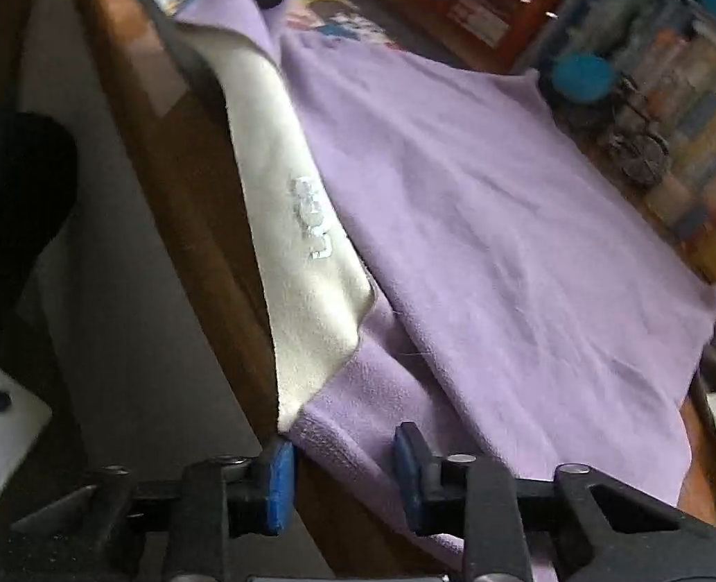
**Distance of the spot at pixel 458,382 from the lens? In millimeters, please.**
174 millimeters

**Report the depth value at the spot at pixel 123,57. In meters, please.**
0.243 meters

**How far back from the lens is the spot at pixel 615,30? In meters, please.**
0.575 meters

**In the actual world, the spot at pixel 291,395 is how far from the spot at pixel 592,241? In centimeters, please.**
30.1 centimeters

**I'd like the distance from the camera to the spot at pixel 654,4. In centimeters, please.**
53.4 centimeters

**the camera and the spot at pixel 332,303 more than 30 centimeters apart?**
no

